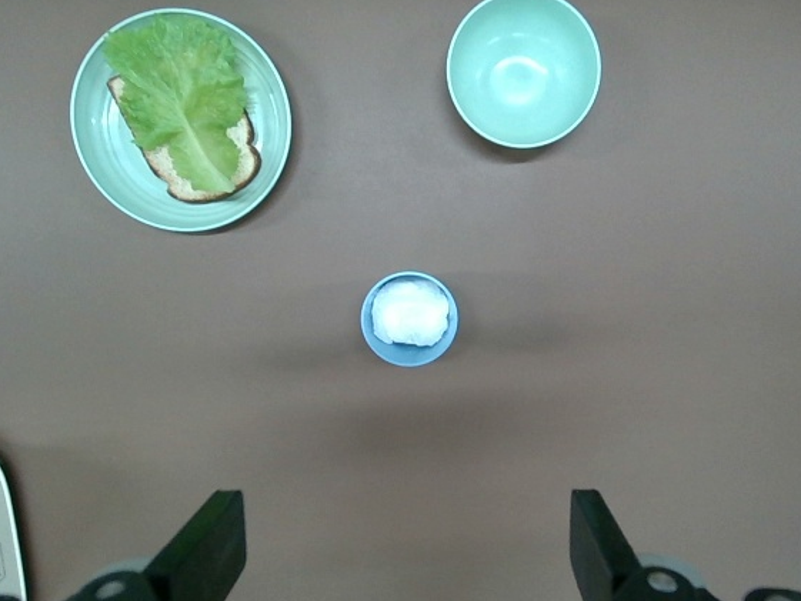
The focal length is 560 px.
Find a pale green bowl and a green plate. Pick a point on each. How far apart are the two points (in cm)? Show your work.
Pale green bowl: pixel (523, 62), depth ≈ 52.0 cm
Green plate: pixel (114, 164), depth ≈ 51.7 cm
Gap across the image ≈ 39.7 cm
Depth gap = 52.0 - 51.7 = 0.3 cm
Distance = sqrt(gap across the image^2 + depth gap^2) = sqrt(39.7^2 + 0.3^2) = 39.7 cm
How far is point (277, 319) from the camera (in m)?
0.551
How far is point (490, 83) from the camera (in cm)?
52.0
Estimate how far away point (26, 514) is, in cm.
56.8
